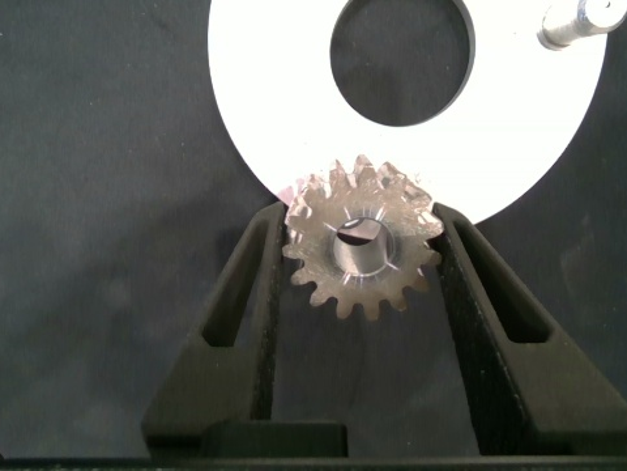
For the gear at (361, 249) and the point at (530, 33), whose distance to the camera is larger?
point at (530, 33)
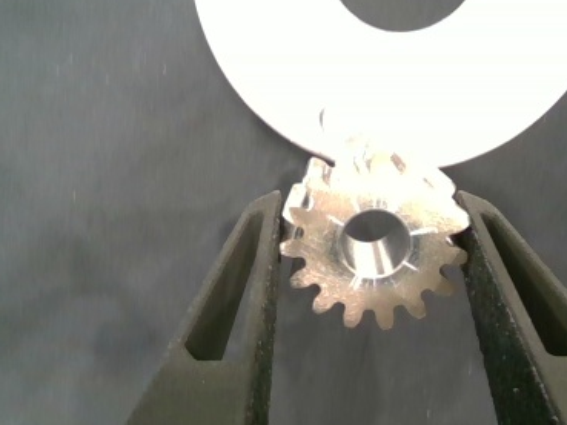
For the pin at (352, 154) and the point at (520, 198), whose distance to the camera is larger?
point at (520, 198)
